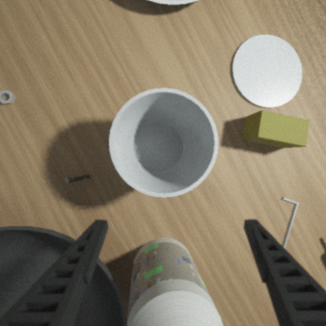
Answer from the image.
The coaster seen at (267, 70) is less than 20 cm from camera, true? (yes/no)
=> no
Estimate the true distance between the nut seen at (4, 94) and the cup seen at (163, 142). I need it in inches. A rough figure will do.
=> approximately 7 in
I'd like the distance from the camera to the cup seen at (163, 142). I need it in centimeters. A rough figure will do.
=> approximately 27 cm
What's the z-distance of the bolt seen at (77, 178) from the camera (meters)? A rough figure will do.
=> approximately 0.26 m
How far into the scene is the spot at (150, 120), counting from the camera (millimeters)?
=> approximately 257 mm
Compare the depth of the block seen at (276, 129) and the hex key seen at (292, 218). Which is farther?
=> the hex key
